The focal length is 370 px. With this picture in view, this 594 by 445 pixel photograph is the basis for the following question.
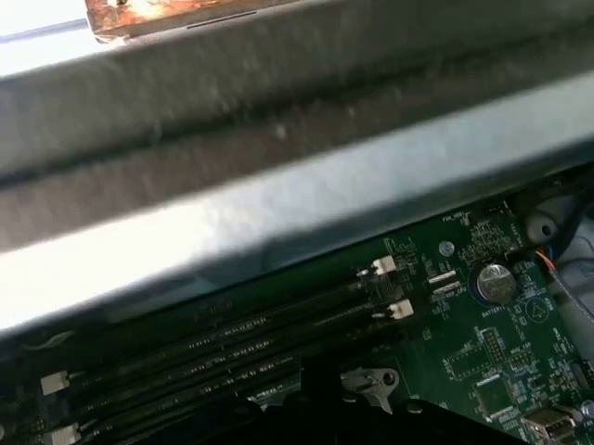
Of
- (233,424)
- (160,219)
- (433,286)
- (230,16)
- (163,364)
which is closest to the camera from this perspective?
(160,219)

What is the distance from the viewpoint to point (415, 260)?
18.3 cm

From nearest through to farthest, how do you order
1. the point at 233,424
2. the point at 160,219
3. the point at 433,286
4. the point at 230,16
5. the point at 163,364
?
the point at 160,219 → the point at 233,424 → the point at 163,364 → the point at 433,286 → the point at 230,16

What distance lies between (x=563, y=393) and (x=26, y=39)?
1.138ft

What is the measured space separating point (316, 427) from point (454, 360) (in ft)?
0.352

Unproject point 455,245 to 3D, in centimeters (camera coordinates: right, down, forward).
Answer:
(8.1, 0.9, 18.7)

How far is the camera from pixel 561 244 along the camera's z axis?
0.205 m

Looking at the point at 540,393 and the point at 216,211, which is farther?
the point at 540,393

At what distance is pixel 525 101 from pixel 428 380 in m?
0.166

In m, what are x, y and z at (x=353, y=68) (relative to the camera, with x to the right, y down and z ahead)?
(0.005, -0.013, 0.030)

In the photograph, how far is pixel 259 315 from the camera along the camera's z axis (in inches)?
6.62

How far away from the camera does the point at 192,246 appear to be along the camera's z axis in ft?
0.091

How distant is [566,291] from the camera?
0.166m

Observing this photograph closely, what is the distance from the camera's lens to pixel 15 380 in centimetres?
15.5

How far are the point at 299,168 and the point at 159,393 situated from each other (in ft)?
0.527

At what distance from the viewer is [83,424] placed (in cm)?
14.3

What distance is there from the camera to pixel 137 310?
0.527 ft

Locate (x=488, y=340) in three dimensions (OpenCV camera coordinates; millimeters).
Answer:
(93, 56, 178)

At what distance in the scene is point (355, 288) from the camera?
0.173 m

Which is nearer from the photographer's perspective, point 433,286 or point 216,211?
point 216,211

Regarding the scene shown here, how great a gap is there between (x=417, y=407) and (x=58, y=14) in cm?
27.7
